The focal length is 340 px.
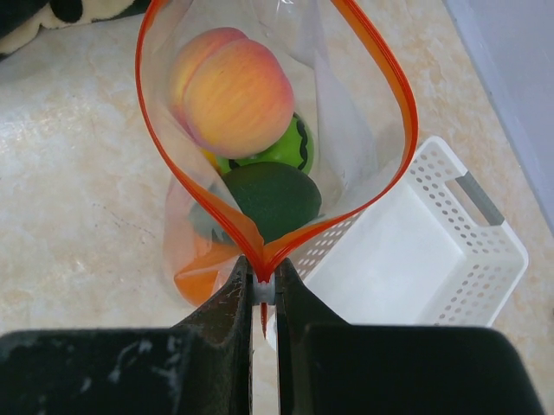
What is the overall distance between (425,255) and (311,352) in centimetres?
47.8

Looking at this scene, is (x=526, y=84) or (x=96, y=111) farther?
(x=526, y=84)

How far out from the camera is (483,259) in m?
0.46

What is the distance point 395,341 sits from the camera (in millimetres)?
33

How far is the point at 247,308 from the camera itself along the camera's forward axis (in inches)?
3.30

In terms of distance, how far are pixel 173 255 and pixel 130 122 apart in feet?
0.49

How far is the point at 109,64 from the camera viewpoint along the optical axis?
355 mm

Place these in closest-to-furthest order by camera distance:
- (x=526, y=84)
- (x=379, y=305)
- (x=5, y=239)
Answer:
(x=5, y=239), (x=379, y=305), (x=526, y=84)

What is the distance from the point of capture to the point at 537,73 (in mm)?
497

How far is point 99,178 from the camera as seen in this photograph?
13.52 inches

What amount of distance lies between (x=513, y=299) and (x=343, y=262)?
0.30 metres

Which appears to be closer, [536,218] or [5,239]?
[5,239]

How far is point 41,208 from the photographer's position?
32.5 centimetres

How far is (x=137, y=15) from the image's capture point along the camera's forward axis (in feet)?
1.21

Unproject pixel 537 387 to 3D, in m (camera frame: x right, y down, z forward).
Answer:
(0.399, 0.271, 0.513)

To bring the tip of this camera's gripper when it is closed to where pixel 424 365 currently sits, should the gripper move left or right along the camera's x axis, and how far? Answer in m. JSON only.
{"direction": "right", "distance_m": 0.018}

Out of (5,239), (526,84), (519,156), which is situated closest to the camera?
(5,239)

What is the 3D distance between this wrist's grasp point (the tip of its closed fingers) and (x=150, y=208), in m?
0.25

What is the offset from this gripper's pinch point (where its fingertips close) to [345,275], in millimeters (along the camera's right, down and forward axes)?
(90, 61, 274)

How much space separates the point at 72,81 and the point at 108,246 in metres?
0.17

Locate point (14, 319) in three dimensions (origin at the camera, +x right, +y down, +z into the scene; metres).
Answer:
(-0.243, 0.101, 0.310)

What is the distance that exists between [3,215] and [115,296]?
0.417 feet

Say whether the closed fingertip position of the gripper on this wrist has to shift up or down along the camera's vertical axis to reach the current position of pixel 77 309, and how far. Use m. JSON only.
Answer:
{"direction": "down", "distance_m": 0.077}

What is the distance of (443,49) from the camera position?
20.19 inches

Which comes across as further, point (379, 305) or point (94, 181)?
point (379, 305)

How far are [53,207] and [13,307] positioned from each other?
0.10m

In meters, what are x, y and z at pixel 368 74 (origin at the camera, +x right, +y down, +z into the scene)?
(0.125, -0.186, 0.463)
